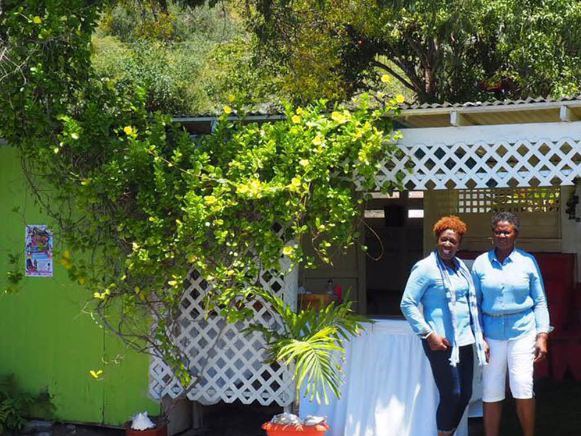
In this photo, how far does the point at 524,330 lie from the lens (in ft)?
23.3

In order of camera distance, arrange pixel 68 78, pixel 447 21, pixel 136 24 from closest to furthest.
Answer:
pixel 68 78
pixel 447 21
pixel 136 24

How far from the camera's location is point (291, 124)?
7752mm

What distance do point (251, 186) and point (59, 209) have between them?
7.07 feet

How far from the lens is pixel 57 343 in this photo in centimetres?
921

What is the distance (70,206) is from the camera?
8913 millimetres

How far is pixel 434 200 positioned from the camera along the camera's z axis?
1175 cm

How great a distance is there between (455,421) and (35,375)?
13.0 feet

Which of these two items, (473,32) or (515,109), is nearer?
(515,109)

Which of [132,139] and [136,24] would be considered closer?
[132,139]

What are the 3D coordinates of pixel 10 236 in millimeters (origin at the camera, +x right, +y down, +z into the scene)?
(-2447, 156, 9309)

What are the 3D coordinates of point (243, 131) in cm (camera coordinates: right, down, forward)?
(-36, -67, 790)

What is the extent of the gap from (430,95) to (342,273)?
7.37 meters

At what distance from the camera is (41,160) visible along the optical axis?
8369 millimetres

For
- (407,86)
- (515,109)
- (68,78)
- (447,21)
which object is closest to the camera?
(515,109)

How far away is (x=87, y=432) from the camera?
9097 millimetres

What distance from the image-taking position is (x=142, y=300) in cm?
831

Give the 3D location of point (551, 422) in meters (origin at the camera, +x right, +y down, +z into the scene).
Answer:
(2.14, 1.69, 8.22)

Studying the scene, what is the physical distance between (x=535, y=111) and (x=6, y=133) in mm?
4245

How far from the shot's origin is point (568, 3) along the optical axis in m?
14.0

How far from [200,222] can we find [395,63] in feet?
38.9

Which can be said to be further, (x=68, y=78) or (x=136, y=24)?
(x=136, y=24)

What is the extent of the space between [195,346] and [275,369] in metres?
0.70
